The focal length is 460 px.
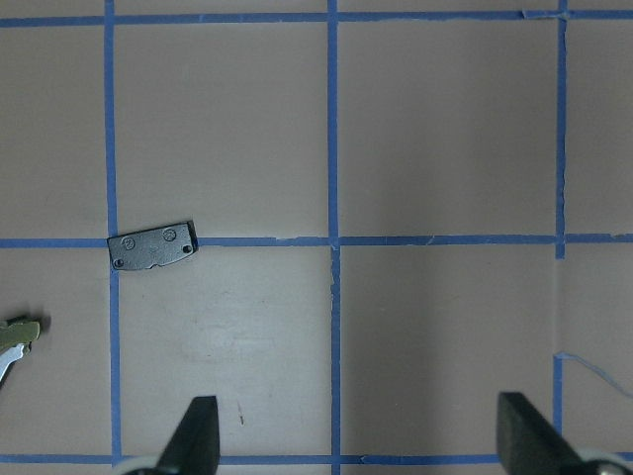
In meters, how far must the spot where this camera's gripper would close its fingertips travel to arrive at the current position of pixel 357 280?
0.34

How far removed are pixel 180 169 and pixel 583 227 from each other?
437mm

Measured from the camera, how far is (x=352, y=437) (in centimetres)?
50.0

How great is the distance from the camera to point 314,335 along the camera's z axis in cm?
49.8

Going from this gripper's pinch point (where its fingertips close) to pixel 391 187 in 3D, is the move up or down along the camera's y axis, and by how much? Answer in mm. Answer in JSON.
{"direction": "up", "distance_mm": 113}

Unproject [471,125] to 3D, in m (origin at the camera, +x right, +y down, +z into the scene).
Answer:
(0.163, -0.122, 0.490)

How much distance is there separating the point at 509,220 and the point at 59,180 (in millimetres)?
487

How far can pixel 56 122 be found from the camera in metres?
0.49

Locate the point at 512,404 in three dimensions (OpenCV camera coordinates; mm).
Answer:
(57, 48, 134)

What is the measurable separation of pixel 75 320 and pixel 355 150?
35.6cm

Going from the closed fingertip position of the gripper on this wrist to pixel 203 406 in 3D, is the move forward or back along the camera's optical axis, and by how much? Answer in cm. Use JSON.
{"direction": "back", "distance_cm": 2.4}

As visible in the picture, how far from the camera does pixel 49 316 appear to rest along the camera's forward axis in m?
0.50

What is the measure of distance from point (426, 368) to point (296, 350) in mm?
143

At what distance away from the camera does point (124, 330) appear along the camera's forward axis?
50.0cm

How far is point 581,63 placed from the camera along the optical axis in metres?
0.49

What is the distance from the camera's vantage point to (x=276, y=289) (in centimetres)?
49.7

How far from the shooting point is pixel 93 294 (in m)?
0.50

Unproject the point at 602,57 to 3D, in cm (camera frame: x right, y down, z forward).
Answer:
(30.2, -19.3, 48.7)

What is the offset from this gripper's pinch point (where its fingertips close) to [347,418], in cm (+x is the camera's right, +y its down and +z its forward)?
(1.9, 13.7, 34.0)

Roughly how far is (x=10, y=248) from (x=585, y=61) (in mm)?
651

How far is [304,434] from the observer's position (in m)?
0.50

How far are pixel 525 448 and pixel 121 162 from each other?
0.48 meters
